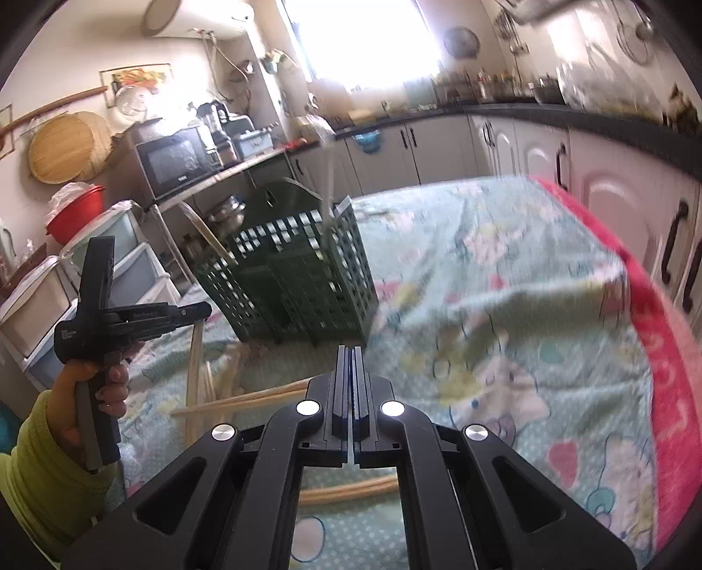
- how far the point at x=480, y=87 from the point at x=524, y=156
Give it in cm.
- 93.0 cm
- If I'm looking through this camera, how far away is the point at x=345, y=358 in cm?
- 11.1 cm
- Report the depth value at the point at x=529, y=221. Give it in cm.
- 34.2 cm
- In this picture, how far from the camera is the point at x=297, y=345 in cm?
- 28.8 cm
